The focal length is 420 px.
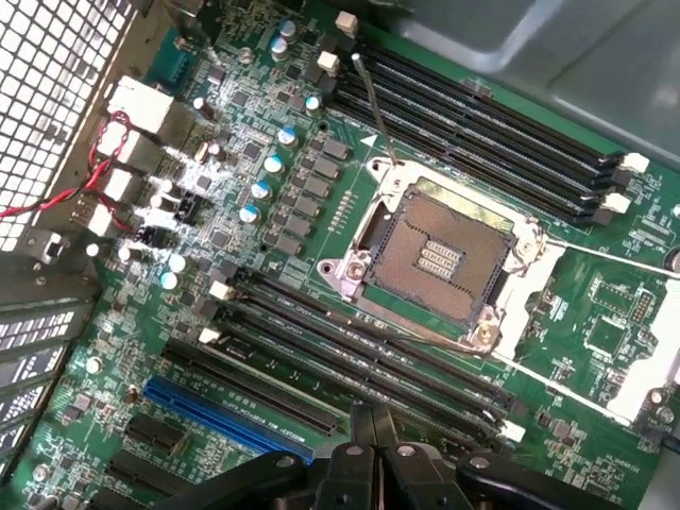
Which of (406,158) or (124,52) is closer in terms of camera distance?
(124,52)

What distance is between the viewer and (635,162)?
18.8 cm

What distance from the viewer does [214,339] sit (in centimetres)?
18.8

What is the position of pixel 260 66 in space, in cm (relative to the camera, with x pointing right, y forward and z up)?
(-3.9, 20.8, 9.7)

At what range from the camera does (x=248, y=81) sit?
0.682ft

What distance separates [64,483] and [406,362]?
18.0cm

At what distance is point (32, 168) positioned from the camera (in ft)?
0.52

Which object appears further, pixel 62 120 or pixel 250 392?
pixel 250 392

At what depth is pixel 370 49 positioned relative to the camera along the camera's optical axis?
0.663 feet

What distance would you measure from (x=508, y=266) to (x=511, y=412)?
69mm

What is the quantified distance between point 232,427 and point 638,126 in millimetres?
235

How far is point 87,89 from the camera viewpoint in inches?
6.55

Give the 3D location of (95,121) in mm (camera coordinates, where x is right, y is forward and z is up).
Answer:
(-104, 176, 59)

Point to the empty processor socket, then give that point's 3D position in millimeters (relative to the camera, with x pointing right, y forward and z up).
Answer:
[441, 255], at (51, 208, 2)

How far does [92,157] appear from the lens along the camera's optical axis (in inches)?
7.26

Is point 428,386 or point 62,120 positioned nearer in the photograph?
point 62,120

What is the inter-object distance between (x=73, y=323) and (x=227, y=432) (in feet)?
0.30

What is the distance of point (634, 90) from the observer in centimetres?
17.0
